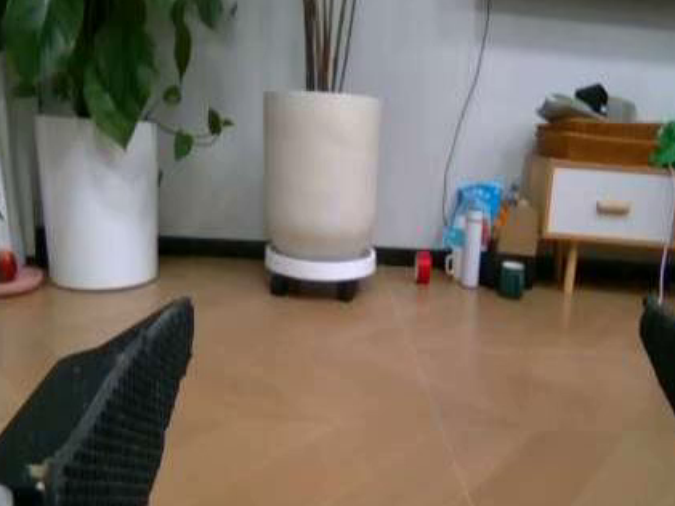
**Where along the depth axis is pixel <88, 44>, counting from the camera? Roughly is fine.**
1.6 m.

**From the camera, how far is pixel <560, 64>? Roughly is fine.**
2.2 m.

**Could you check if pixel <350, 12> is closer to the camera than 3 m? True or false?**
True.

**Tell which is farther away: pixel <233, 77> or pixel <106, 68>.**
Pixel <233, 77>.

**Q: distance between pixel <350, 12> and pixel <88, 44>? Roughly is fine.**
0.9 m.

**Report the depth value at pixel <412, 28>. Roughly is fine.**
2.1 m.

**Tell me the distance from the viewpoint to pixel <230, 237>. Roughly is fine.**
2.1 m.

**Distance, pixel <412, 28> to pixel <560, 64>? Roughly is fine.**
0.6 m.

